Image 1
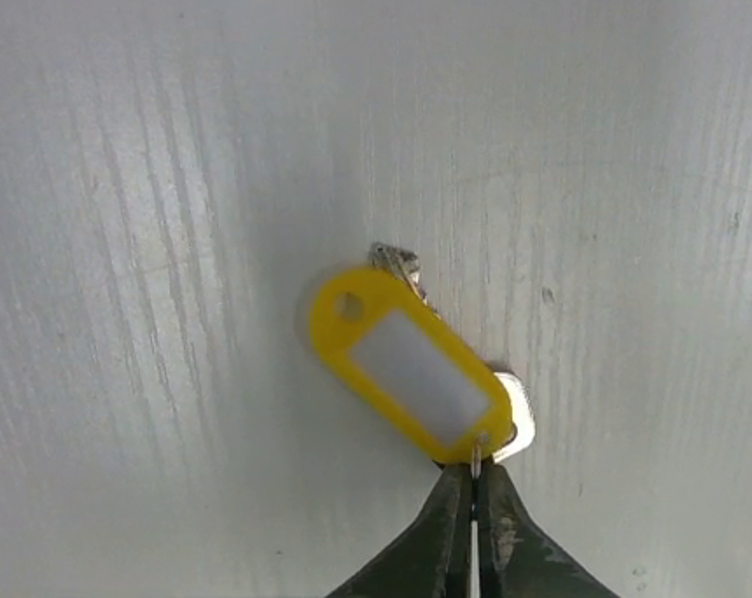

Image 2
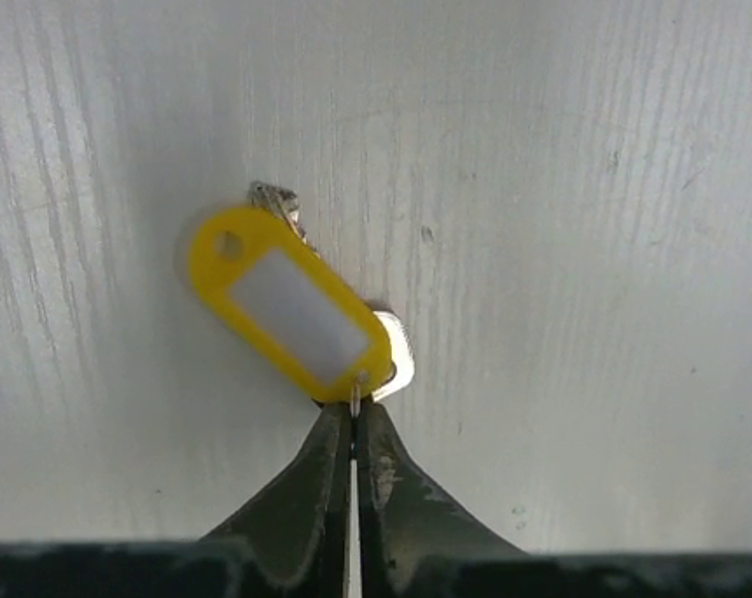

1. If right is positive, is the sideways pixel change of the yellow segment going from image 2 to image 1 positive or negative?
Positive
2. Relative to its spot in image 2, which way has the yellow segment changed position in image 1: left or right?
Right
